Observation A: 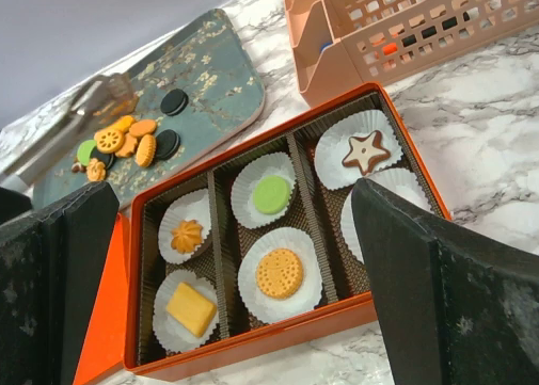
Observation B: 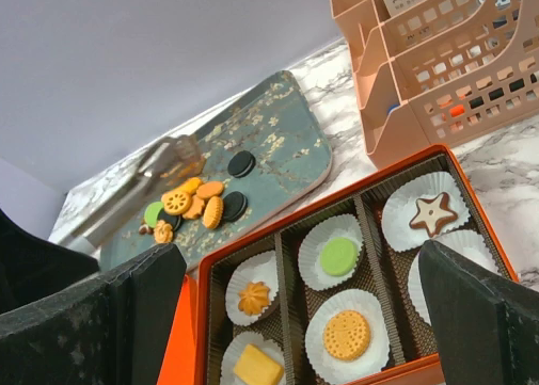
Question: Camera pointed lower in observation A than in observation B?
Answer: yes

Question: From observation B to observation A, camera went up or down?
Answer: down

